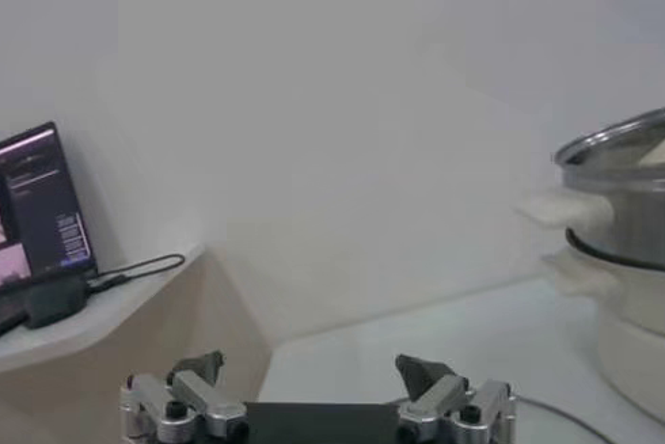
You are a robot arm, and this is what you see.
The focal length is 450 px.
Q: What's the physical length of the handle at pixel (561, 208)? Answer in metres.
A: 0.070
